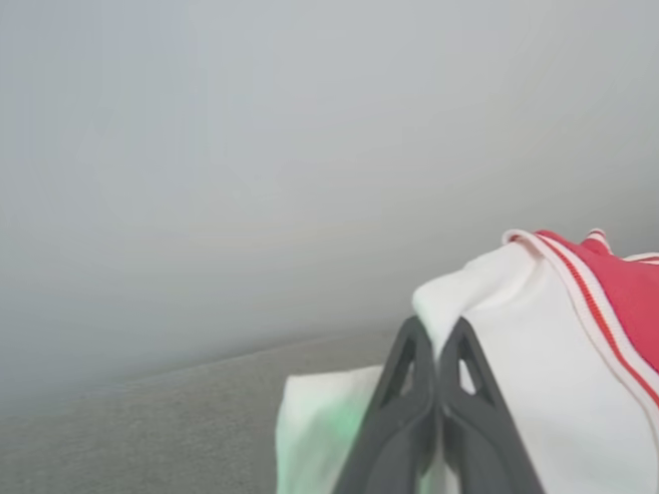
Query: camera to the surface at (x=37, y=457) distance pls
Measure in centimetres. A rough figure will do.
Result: approx. 25cm
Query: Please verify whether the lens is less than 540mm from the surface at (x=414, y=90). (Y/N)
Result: Y
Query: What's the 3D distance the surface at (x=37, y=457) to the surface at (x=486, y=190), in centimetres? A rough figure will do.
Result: approx. 35cm
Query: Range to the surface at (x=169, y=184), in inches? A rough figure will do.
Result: approx. 14in
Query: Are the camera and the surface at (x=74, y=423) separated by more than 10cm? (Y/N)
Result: Y
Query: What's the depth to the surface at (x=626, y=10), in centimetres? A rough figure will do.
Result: approx. 32cm
